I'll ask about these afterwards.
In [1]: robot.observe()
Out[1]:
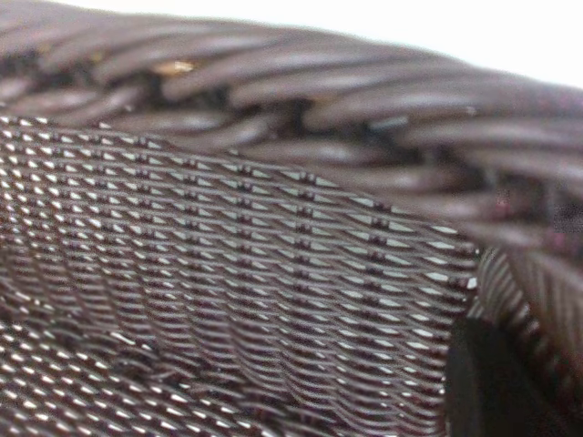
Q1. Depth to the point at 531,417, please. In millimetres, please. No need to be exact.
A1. 87 millimetres

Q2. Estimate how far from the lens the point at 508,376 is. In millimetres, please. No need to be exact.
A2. 99 millimetres

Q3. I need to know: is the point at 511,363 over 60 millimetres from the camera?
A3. yes

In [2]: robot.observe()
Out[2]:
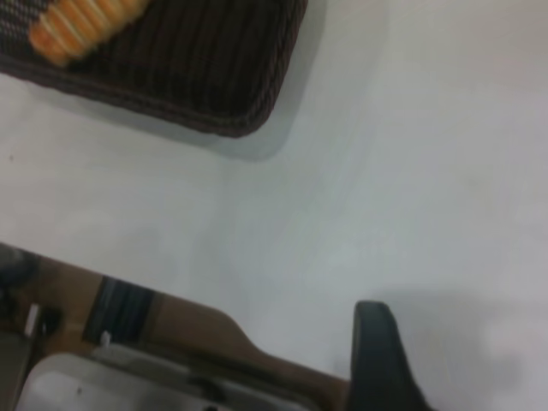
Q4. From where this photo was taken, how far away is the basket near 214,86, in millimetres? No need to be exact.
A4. 537 millimetres

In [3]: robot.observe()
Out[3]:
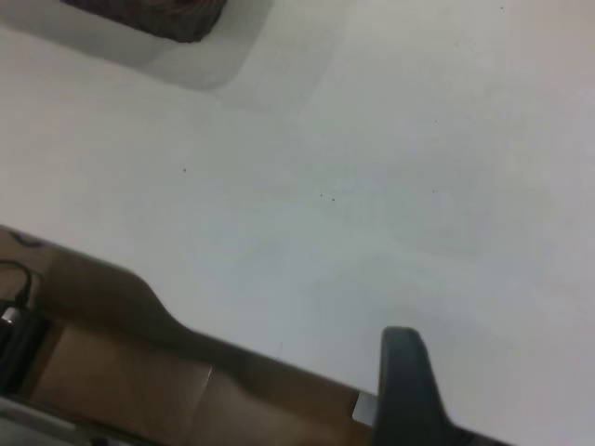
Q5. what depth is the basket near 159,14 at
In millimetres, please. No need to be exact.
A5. 383 millimetres

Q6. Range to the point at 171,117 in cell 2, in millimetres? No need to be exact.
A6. 455 millimetres

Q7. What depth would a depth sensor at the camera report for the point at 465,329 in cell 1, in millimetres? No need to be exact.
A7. 120 millimetres

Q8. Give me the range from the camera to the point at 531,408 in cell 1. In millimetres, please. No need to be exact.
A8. 90 millimetres

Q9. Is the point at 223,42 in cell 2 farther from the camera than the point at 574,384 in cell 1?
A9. yes

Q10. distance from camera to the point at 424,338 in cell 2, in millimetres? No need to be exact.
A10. 490 millimetres

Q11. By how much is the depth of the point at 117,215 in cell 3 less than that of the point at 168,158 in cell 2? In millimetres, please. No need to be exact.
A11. 123 millimetres

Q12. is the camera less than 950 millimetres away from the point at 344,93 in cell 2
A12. yes

